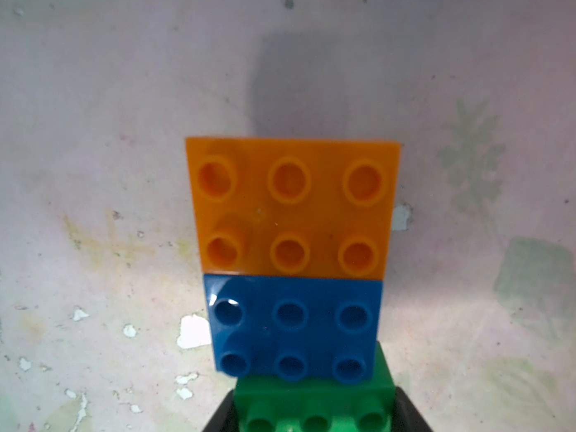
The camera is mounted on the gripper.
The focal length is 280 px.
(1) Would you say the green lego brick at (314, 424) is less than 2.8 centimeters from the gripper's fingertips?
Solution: yes
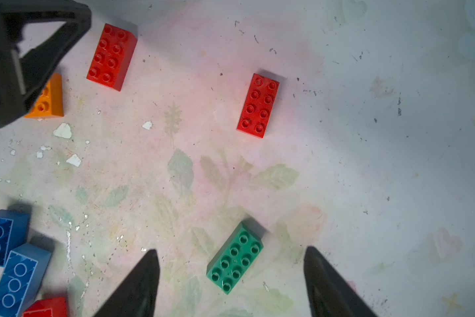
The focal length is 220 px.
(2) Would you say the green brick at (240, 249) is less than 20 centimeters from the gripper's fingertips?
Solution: yes
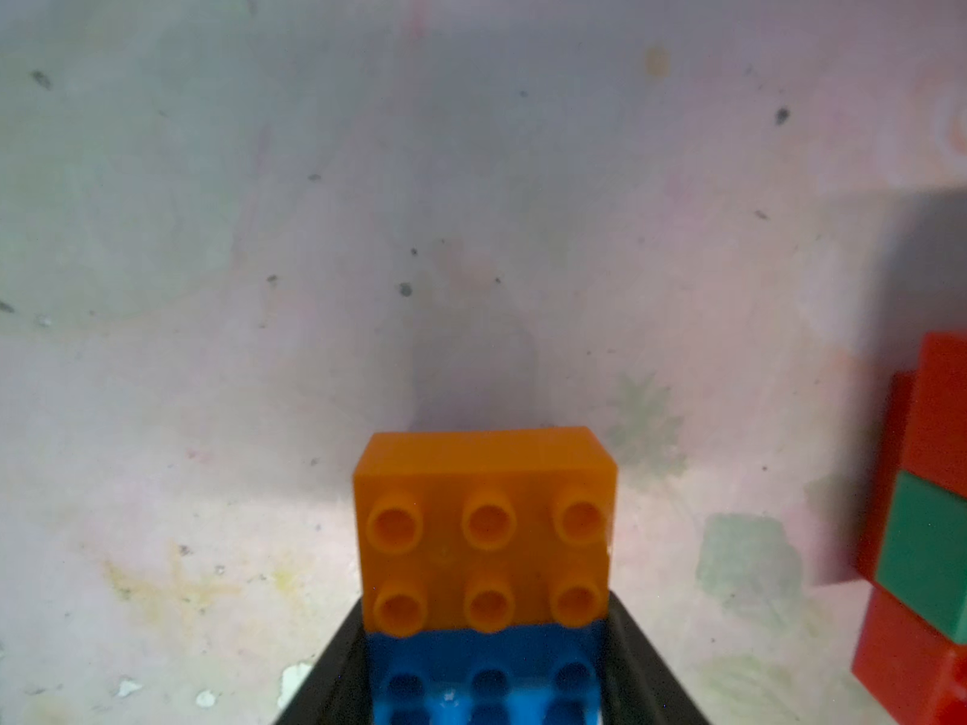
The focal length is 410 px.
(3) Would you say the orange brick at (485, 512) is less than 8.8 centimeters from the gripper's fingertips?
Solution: yes
